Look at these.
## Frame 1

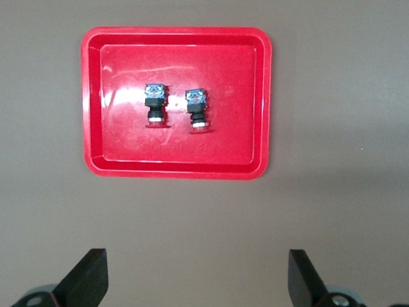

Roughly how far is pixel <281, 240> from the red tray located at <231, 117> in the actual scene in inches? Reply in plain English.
Pixel <281, 240> and the red tray located at <231, 117> sit about 10.1 inches from each other.

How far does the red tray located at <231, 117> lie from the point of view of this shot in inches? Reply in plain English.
From where the picture was taken, the red tray located at <231, 117> is about 22.4 inches away.

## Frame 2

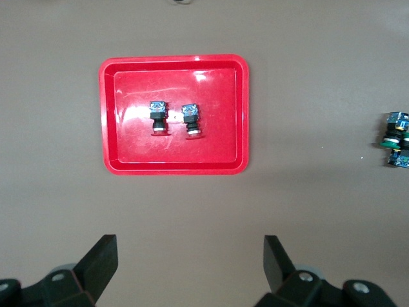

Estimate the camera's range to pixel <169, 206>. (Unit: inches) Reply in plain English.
The camera is separated from pixel <169, 206> by 24.2 inches.

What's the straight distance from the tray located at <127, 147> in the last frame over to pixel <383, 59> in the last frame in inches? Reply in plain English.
Going straight from the tray located at <127, 147> in the last frame to pixel <383, 59> in the last frame covers 24.4 inches.

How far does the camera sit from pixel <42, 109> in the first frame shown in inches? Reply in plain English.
From where the picture was taken, pixel <42, 109> in the first frame shown is about 23.5 inches away.

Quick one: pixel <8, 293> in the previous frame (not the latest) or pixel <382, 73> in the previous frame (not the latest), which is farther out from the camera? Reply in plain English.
Of the pair pixel <382, 73> in the previous frame (not the latest) and pixel <8, 293> in the previous frame (not the latest), the one farther out is pixel <8, 293> in the previous frame (not the latest).

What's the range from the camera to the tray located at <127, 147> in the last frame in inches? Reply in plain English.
The tray located at <127, 147> in the last frame lies at roughly 23.8 inches from the camera.

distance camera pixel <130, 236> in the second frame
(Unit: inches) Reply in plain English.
In camera coordinates, pixel <130, 236> in the second frame has a depth of 24.7 inches.

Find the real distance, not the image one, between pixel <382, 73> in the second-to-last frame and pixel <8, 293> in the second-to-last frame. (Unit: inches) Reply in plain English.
The straight-line distance between pixel <382, 73> in the second-to-last frame and pixel <8, 293> in the second-to-last frame is 33.5 inches.

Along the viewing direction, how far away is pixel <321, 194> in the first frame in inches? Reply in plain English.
Relative to the camera, pixel <321, 194> in the first frame sits at a depth of 22.5 inches.

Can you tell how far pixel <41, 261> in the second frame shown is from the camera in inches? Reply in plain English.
The camera depth at pixel <41, 261> in the second frame shown is 25.5 inches.

